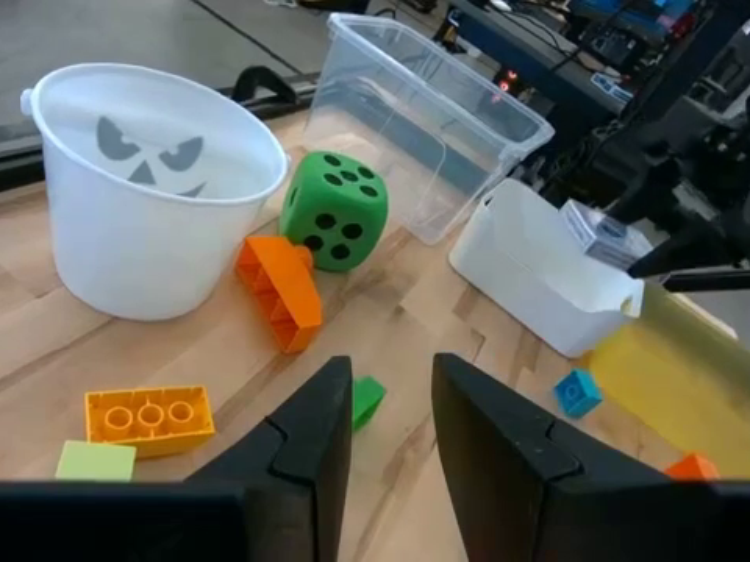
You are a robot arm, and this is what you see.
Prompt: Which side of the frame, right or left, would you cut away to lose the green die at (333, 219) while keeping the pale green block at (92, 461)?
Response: Right.

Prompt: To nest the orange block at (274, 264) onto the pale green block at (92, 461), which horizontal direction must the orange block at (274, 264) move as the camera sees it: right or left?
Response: Left.

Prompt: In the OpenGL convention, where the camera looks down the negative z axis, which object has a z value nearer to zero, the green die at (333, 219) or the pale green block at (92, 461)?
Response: The pale green block.

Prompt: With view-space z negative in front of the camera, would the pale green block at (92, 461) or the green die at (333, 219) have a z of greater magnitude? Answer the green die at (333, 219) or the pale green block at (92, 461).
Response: The green die.

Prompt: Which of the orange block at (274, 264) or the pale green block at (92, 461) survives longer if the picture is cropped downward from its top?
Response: The pale green block.

